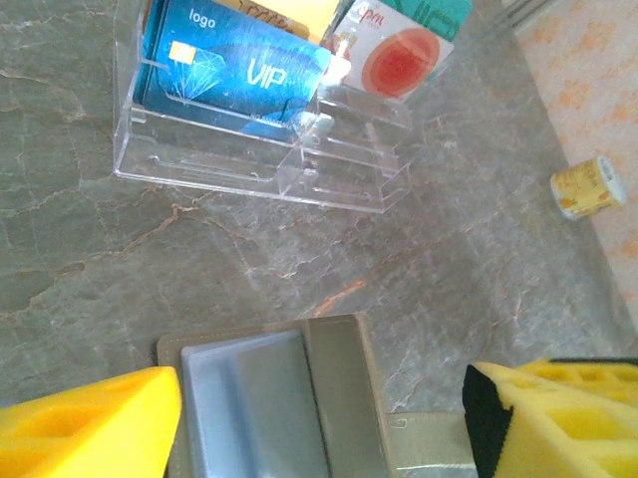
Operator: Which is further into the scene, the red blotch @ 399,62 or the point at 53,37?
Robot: The red blotch @ 399,62
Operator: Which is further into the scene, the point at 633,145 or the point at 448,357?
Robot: The point at 633,145
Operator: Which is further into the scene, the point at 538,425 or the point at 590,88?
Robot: The point at 590,88
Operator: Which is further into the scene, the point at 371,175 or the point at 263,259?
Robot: The point at 371,175
